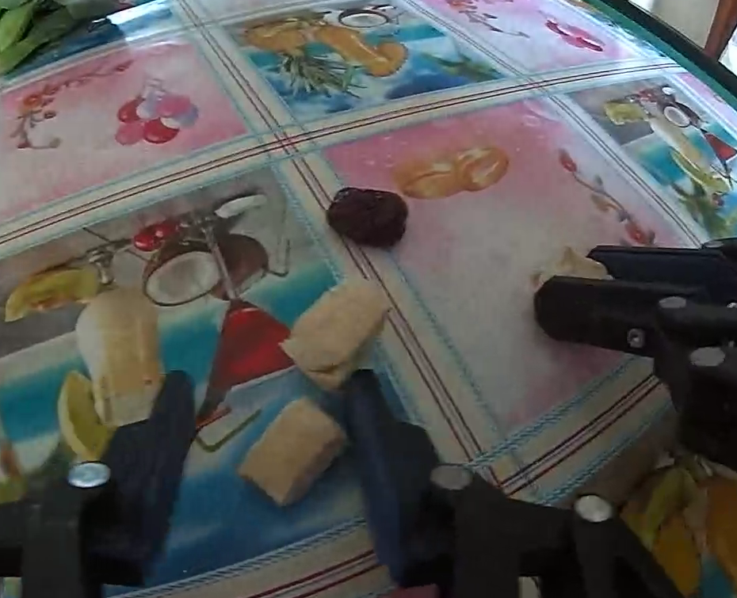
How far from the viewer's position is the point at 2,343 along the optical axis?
4.91 inches

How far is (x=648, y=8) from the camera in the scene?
37.70 inches

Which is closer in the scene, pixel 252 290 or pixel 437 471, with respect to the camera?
pixel 437 471

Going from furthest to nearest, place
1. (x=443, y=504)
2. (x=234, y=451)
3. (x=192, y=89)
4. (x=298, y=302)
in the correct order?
(x=192, y=89), (x=298, y=302), (x=234, y=451), (x=443, y=504)

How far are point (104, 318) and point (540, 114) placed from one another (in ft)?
0.689

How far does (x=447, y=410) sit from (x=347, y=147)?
4.40 inches

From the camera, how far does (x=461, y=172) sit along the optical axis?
0.187 meters

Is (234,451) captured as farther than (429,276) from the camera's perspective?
No

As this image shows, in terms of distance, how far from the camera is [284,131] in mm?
192

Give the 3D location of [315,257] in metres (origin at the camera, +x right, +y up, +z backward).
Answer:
(-0.017, 0.013, -0.156)

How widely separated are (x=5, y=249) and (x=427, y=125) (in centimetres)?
18.2

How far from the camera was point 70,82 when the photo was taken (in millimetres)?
214

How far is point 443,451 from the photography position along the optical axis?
0.124 m

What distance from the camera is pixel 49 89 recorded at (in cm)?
21.0

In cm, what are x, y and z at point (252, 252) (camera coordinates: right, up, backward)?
(-3.8, 1.5, -15.5)

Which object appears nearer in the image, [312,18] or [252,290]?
[252,290]

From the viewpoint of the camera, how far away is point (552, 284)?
13.4 centimetres

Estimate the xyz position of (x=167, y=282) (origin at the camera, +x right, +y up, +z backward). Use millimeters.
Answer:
(-63, 5, -145)

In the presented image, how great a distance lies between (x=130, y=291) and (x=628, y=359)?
0.164m

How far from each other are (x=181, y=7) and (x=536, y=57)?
0.237m

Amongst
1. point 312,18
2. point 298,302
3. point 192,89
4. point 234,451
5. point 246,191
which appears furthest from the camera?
point 312,18

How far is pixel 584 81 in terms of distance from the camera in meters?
0.247

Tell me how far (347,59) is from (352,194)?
12.2 centimetres
